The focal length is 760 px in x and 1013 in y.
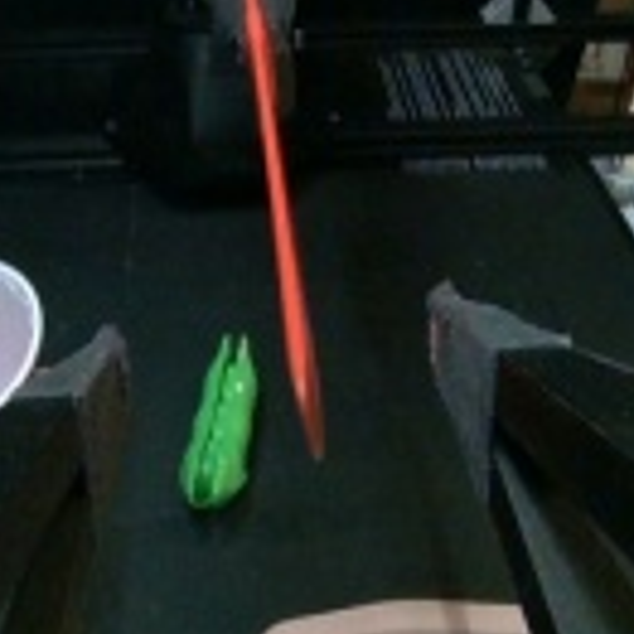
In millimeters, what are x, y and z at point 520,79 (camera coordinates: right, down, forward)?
(220, -194, 825)

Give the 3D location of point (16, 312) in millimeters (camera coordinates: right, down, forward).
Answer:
(-154, -2, 382)

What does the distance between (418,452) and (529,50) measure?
0.520 metres

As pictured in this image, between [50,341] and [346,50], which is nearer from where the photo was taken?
[50,341]

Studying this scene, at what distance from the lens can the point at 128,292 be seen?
0.560 metres

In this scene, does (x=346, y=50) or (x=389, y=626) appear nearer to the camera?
(x=389, y=626)

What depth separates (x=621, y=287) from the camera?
586 mm

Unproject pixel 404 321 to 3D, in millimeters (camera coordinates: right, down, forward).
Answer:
(62, 2, 552)

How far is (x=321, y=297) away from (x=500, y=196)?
0.192 metres

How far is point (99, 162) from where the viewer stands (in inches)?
26.10

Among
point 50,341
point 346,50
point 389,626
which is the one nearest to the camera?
point 389,626

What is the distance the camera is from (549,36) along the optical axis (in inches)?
34.10

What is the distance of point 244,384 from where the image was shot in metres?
0.469

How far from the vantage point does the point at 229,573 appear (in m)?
0.419

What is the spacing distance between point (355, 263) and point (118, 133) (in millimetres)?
243

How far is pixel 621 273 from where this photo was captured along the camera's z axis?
0.597 metres

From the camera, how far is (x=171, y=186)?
0.638m

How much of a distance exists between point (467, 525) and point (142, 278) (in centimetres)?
27.2

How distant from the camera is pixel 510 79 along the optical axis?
0.824 m

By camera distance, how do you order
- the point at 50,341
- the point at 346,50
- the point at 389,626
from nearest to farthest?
the point at 389,626, the point at 50,341, the point at 346,50

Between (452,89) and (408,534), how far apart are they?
46.7cm

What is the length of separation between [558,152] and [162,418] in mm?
425
